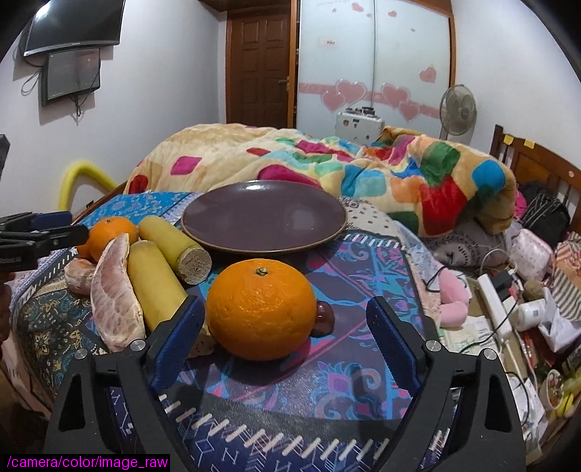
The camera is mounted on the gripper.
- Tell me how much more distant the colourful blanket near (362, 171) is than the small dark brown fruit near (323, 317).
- 42.8 centimeters
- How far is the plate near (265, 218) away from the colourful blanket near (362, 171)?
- 41.9 centimeters
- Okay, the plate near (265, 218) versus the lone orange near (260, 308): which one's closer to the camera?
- the lone orange
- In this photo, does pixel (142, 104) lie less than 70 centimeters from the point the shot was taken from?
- no
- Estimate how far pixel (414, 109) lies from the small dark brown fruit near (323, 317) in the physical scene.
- 219.9 centimeters
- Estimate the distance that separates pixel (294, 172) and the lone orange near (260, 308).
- 42.6 centimeters
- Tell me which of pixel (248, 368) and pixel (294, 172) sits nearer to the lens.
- pixel (248, 368)
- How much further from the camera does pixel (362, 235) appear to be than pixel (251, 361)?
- 11.7 centimeters
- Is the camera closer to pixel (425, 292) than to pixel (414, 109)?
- yes
